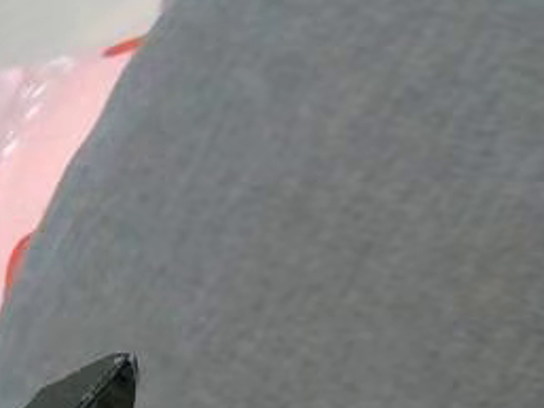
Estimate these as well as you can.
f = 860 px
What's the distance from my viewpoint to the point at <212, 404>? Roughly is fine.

0.21m.

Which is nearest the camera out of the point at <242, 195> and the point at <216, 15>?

The point at <242, 195>.

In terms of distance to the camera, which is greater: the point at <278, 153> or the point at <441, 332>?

The point at <278, 153>.

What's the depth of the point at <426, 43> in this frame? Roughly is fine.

0.22m.

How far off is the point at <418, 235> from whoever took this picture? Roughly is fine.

0.20m.

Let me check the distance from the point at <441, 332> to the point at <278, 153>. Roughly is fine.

0.07m.

